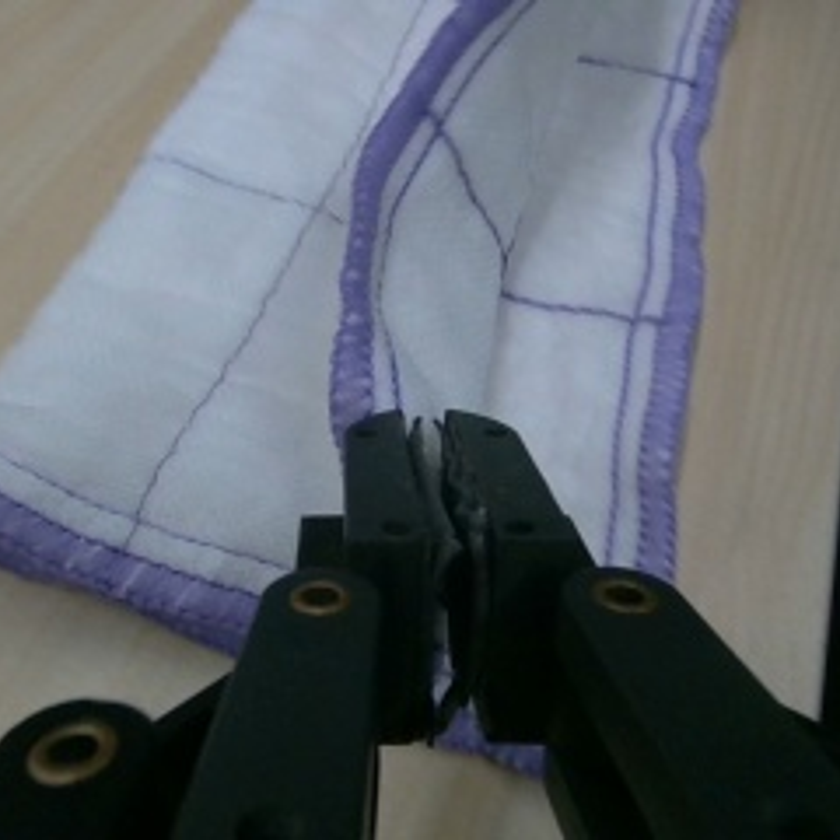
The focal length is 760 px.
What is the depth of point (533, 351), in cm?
16.0
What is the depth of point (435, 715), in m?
0.08
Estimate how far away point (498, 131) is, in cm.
17.9
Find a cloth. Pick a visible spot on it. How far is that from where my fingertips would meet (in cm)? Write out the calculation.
Where the fingertips would meet: pixel (428, 470), depth ≈ 11.4 cm
Cloth: pixel (397, 236), depth ≈ 15.8 cm
Forward = object depth - fingertip depth = 15.8 - 11.4 = 4.4 cm
Right of the fingertips ≈ -0.3 cm
Down from the fingertips ≈ -4.6 cm
Straight-line distance = √(forward² + right² + down²) = √(4.4² + (-0.3)² + (-4.6)²) = 6.4 cm
